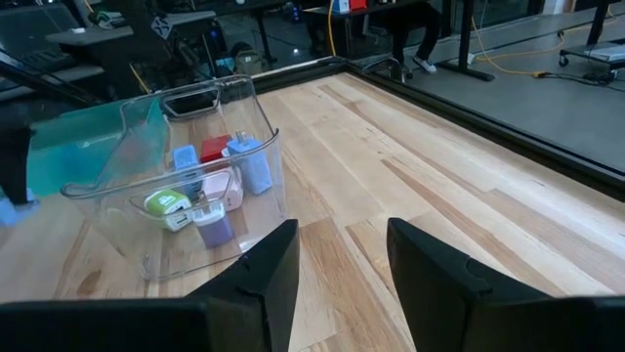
Between the spot at [589, 114] and the bin at [146, 264], the nearer to the camera turns out to be the bin at [146, 264].
Seen from the camera, the spot at [527, 31] lies at a depth of 378 cm.
The depth of the spot at [325, 184] is 38 cm.
